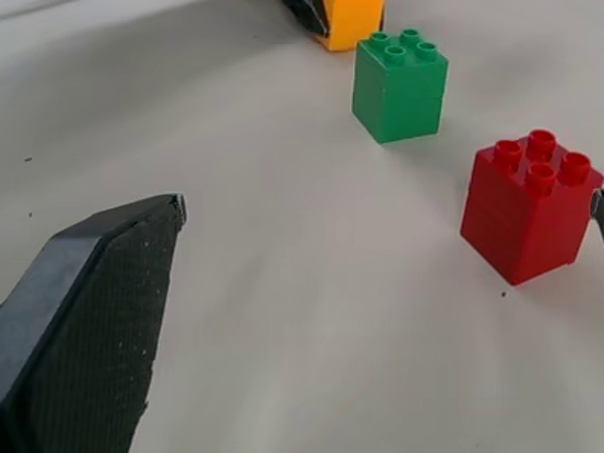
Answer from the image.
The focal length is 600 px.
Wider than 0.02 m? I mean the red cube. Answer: Yes.
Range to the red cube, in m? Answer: 0.190 m.
